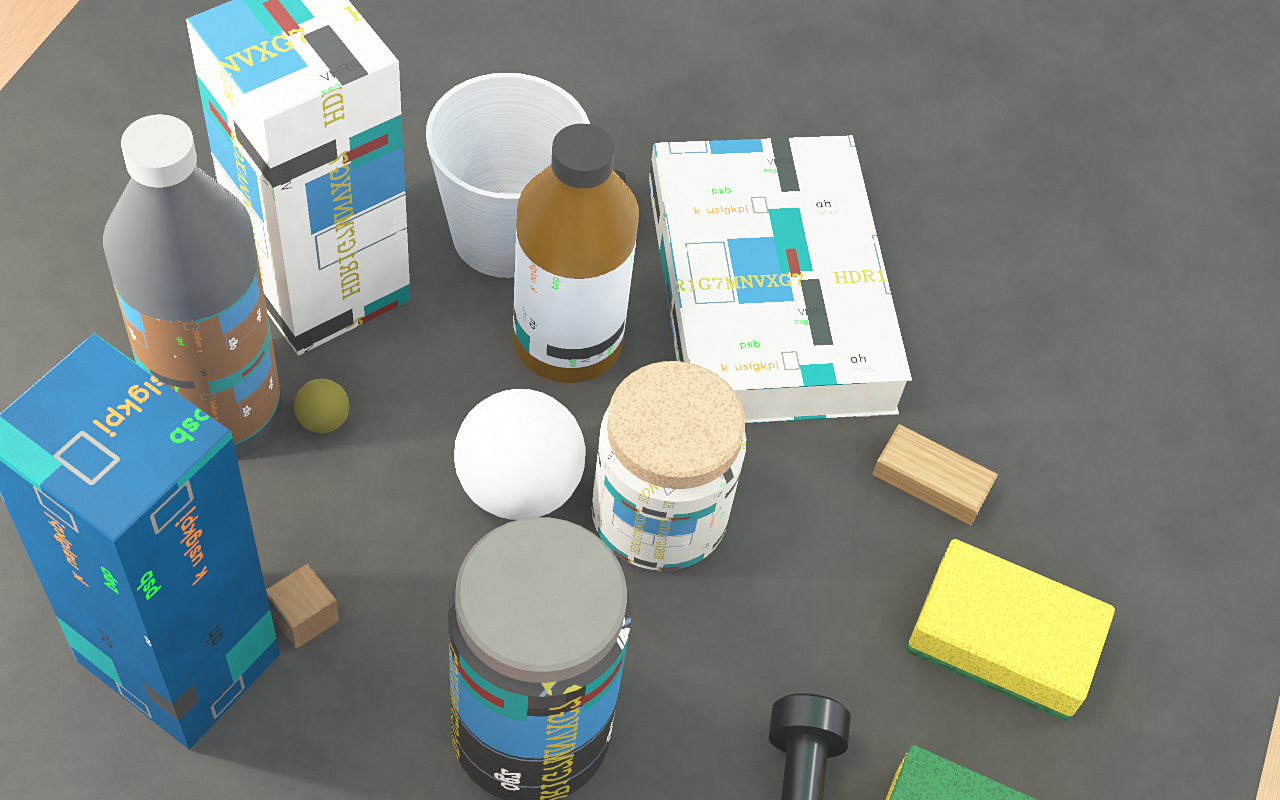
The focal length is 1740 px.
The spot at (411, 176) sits 102.3 centimeters from the camera.
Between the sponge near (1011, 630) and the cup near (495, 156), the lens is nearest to the sponge.
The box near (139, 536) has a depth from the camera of 66.4 centimeters.
